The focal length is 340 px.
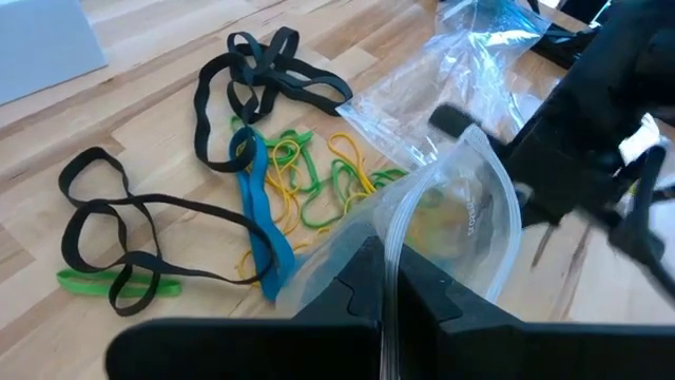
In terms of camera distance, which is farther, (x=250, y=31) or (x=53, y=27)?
(x=250, y=31)

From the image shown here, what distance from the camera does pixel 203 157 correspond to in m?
0.311

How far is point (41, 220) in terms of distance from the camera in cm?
26.5

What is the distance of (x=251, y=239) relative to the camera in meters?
0.278

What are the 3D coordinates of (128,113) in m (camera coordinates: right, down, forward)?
(-0.211, -0.079, 0.336)

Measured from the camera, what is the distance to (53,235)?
26.0cm

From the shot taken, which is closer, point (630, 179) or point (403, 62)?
point (630, 179)

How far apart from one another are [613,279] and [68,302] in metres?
0.466

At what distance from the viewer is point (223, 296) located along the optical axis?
10.15 inches

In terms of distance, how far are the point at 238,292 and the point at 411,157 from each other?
0.222 m

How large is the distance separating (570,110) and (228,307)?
27.9 cm

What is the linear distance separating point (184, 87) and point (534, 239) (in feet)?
1.308

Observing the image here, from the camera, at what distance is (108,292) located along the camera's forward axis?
23.4 cm

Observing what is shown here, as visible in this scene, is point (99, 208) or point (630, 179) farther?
point (99, 208)

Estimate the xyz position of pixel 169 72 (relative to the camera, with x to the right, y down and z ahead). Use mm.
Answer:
(-191, -135, 378)

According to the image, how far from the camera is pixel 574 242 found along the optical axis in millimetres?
346

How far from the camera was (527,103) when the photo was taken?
45.8cm
